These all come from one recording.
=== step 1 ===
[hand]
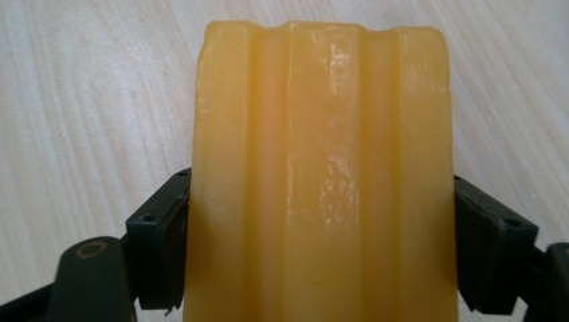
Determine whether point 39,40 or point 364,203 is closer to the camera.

point 364,203

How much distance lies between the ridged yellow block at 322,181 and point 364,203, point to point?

1.2 cm

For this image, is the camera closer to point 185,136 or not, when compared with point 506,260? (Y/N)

N

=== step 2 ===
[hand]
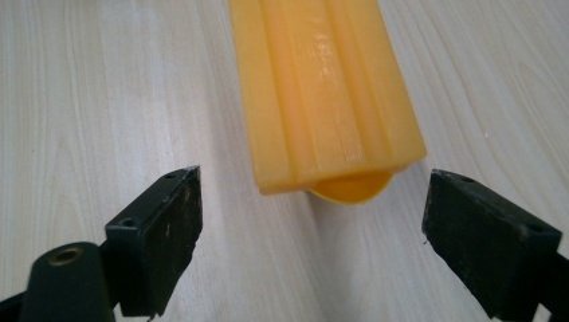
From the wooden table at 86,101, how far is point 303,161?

19.8 cm

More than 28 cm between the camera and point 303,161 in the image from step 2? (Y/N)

N

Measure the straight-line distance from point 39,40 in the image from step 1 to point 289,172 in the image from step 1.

11.6 cm

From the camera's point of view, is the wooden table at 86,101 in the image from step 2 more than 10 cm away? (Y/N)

Y

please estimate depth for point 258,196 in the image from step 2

20.1 cm

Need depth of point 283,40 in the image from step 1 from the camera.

7.7 cm

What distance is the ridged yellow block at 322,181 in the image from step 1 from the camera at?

7.2 cm

